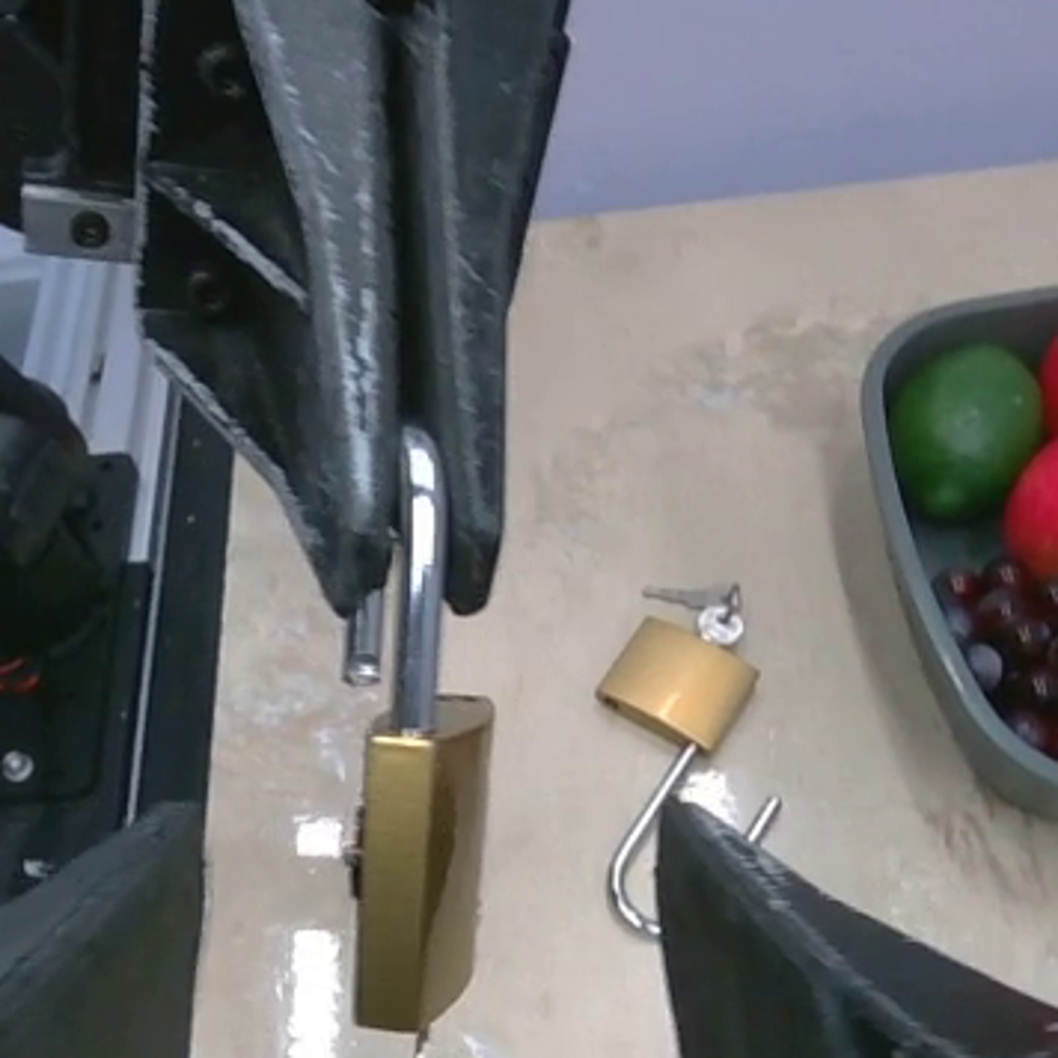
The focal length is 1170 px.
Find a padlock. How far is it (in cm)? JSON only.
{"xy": [426, 756], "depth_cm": 11.8}
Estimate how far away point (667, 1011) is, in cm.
45.2
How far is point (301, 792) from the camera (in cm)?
52.1
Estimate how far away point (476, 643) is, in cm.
54.7
